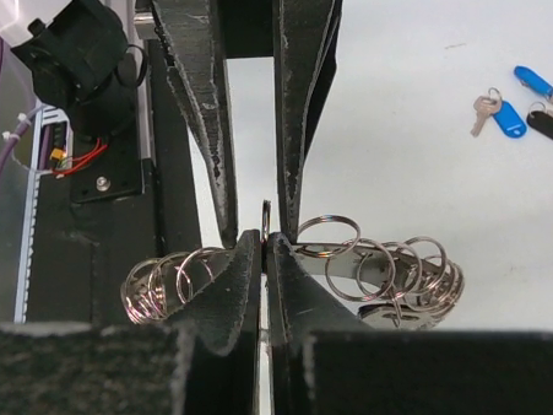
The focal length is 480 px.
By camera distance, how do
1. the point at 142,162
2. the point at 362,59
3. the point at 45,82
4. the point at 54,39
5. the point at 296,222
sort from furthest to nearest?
the point at 362,59
the point at 142,162
the point at 45,82
the point at 54,39
the point at 296,222

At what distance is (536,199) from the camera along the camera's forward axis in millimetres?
437

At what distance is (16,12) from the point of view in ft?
1.19

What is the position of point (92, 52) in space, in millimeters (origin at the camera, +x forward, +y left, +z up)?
(407, 160, 135)

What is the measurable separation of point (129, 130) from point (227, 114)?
38.7cm

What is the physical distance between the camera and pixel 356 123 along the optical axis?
498mm

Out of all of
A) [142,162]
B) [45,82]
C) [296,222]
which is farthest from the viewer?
[142,162]

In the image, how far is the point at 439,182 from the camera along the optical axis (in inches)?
17.92

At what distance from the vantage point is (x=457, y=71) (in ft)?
1.71

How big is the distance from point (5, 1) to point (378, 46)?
38.2cm

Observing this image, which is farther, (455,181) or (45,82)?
(455,181)

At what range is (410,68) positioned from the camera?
529 millimetres

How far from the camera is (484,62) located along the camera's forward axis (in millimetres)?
525

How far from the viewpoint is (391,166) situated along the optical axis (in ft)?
1.54

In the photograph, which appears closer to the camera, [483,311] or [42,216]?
[483,311]

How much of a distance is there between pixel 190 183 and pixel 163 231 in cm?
5.8

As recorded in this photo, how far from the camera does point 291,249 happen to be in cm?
12.7

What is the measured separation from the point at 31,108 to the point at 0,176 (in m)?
0.09

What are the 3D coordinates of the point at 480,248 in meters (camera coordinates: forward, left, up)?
(0.419, -0.177, -0.035)

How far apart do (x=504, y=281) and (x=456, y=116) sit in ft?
0.59

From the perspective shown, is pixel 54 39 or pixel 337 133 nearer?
pixel 54 39

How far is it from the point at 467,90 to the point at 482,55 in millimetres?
56

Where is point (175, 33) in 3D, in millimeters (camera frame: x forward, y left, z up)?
(134, 29, 50)
